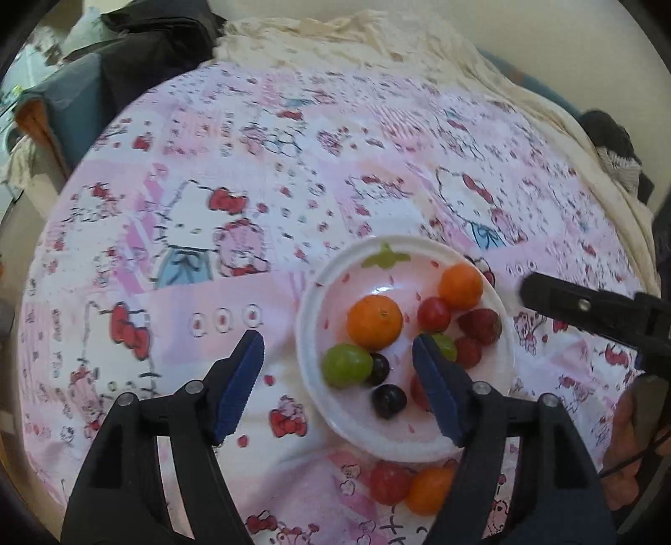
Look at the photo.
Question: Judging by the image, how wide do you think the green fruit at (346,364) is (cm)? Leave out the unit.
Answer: 3.6

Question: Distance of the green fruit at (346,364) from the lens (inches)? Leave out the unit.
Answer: 6.6

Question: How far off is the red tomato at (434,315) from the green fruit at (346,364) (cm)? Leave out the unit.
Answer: 8.6

